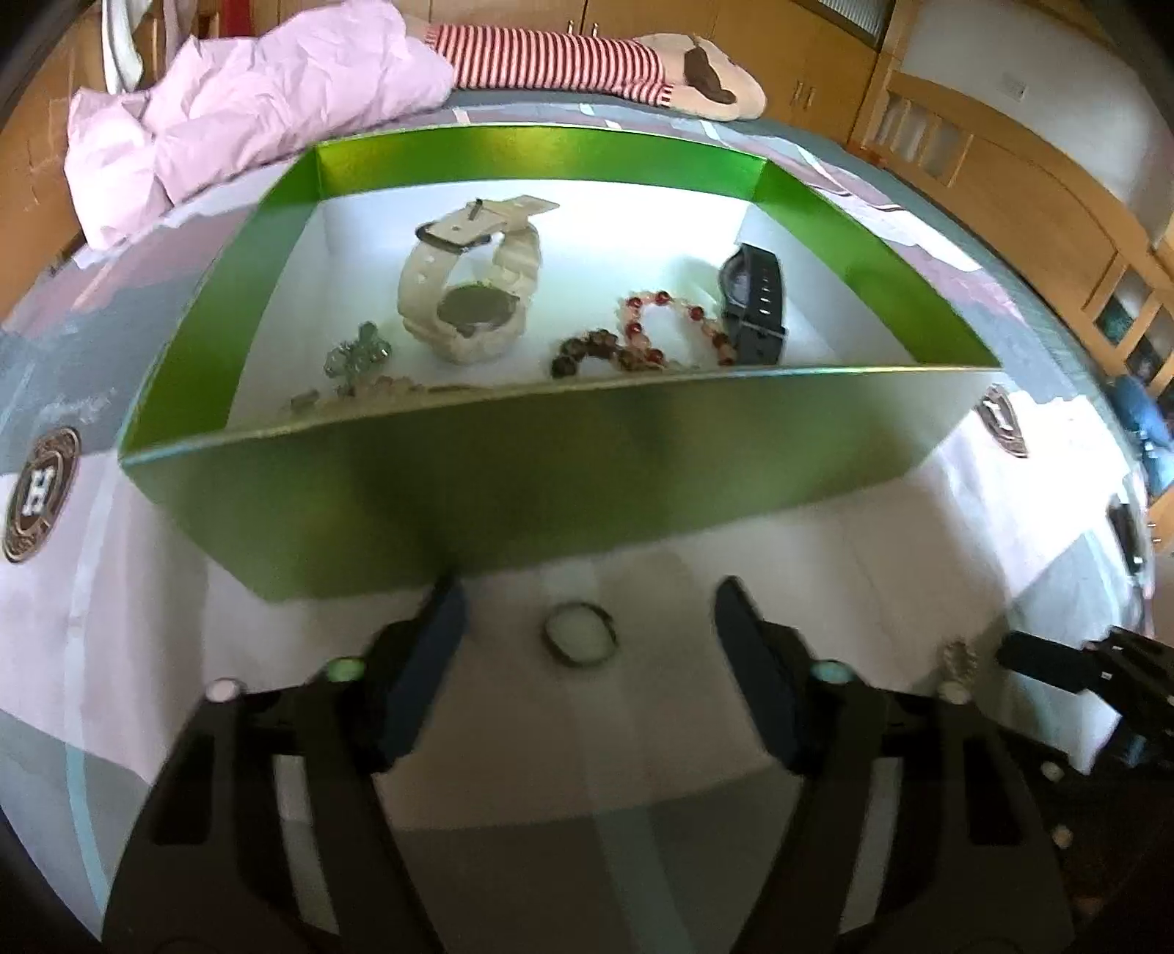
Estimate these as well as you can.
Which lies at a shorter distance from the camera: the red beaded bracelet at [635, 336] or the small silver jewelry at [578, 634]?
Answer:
small silver jewelry
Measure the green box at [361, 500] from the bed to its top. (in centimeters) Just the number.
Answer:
7.1
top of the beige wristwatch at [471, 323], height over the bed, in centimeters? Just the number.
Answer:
5.6
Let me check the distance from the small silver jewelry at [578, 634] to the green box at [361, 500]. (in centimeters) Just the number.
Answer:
7.0
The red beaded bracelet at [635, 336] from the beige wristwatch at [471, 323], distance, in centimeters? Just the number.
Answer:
7.3
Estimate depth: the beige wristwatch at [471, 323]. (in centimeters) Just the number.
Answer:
16.5
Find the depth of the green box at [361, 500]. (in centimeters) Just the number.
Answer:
7.8
